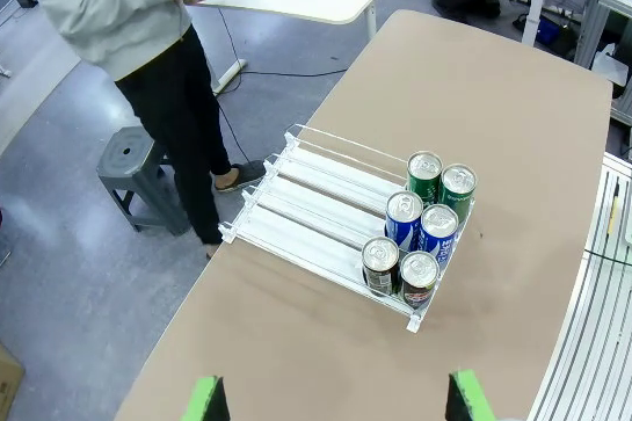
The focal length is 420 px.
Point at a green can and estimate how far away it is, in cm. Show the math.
Position in the image: (425, 164)
Edges: (408, 176), (439, 181)
Span in pixels = √((439 − 408)² + (181 − 176)²) = 31 px
Real span ≈ 4.6 cm
Depth = focal length × real span / span in pixels = 420 × 4.6 / 31 = 62.3 cm
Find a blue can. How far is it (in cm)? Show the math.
Position in the image: (441, 224)
Edges: (431, 253), (444, 205)
Span in pixels = √((444 − 431)² + (253 − 205)²) = 50 px
Real span ≈ 7.1 cm
Depth = focal length × real span / span in pixels = 420 × 7.1 / 50 = 59.6 cm
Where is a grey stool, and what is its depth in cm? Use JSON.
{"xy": [131, 161], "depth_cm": 147.0}
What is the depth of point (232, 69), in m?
2.159
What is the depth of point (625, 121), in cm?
163.7
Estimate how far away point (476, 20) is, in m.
2.221
